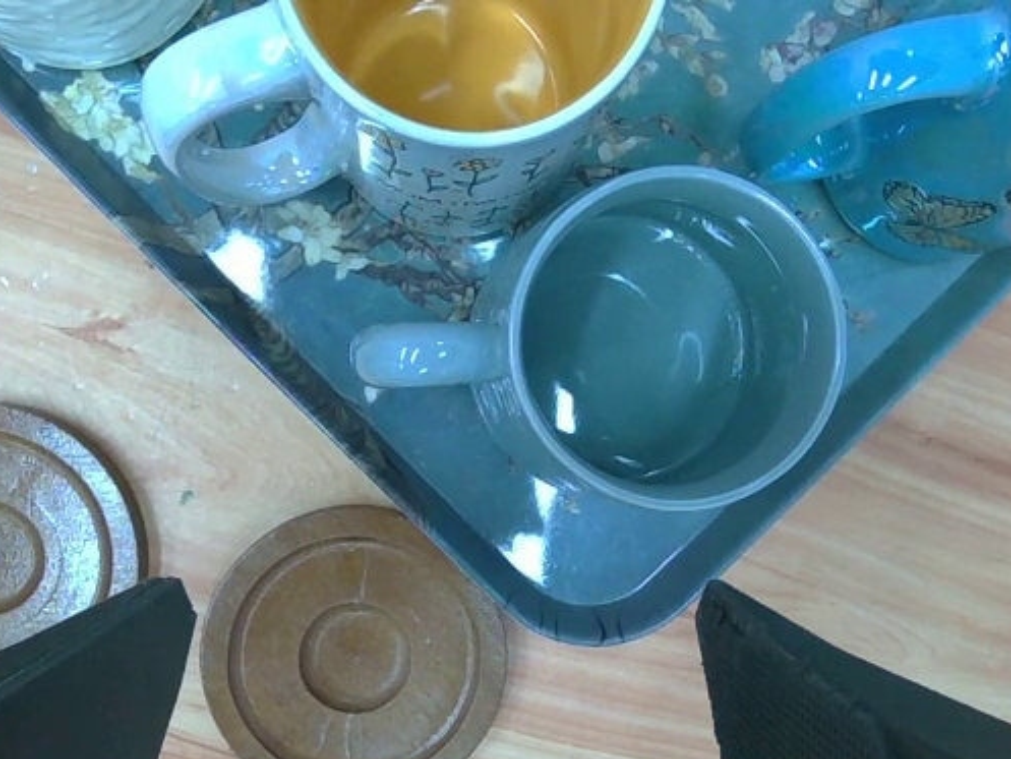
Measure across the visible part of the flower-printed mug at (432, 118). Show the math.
Actual size: about 10.5 cm
Opposite edges: (143, 118), (590, 118)
Size in pixels = 590 - 143 = 447 px
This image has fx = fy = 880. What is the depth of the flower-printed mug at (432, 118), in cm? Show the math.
Distance from the camera = focal length * actual size / size in pixels = 880 * 10.5 / 447 = 20.7 cm
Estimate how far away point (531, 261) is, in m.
0.223
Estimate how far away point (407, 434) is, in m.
0.312
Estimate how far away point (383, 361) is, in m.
0.238
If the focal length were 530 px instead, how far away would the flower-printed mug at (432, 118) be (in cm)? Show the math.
Distance from the camera = focal length * actual size / size in pixels = 530 * 10.5 / 447 = 12.4 cm
